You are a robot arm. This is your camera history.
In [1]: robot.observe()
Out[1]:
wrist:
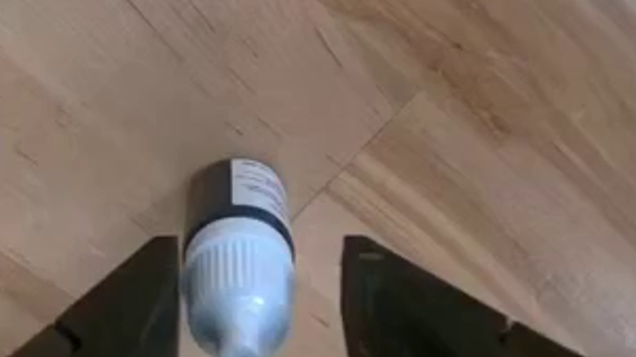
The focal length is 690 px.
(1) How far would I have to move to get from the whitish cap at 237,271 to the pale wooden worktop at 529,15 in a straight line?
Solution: 0.069 m
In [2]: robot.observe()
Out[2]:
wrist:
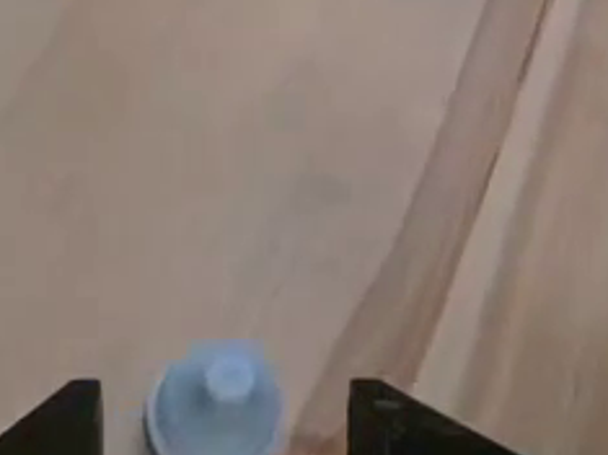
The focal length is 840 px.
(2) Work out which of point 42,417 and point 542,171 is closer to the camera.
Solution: Point 42,417
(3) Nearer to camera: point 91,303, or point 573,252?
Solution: Point 91,303
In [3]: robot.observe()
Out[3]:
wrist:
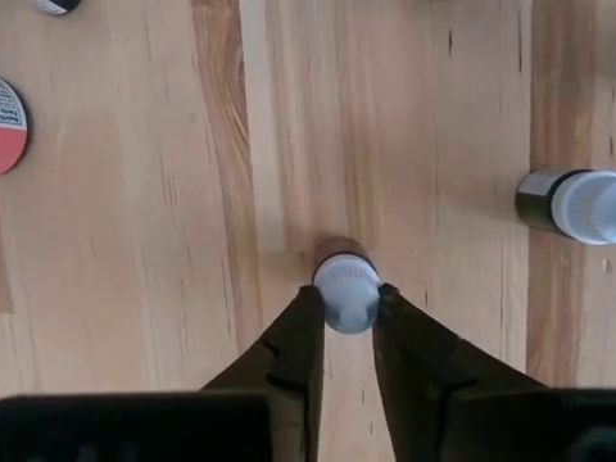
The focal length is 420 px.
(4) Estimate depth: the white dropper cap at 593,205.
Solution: 0.093 m
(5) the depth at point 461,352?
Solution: 0.068 m
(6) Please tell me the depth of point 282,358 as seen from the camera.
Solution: 0.067 m
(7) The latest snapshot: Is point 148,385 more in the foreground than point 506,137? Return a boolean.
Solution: False
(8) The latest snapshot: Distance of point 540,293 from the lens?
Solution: 0.132 m
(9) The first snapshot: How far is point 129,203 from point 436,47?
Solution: 0.064 m
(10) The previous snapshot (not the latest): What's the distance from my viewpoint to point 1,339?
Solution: 0.134 m
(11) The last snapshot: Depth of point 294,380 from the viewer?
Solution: 0.061 m
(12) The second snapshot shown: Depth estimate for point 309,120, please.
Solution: 0.164 m
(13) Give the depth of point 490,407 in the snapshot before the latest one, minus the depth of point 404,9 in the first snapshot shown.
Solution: 0.024 m
